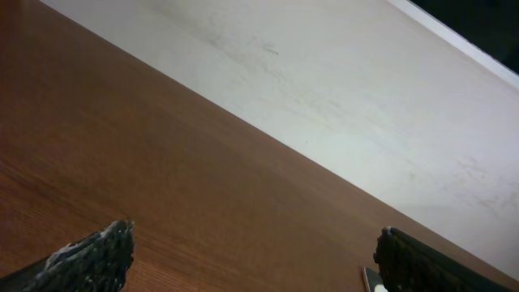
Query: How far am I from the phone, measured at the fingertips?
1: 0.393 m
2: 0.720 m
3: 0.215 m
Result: 1
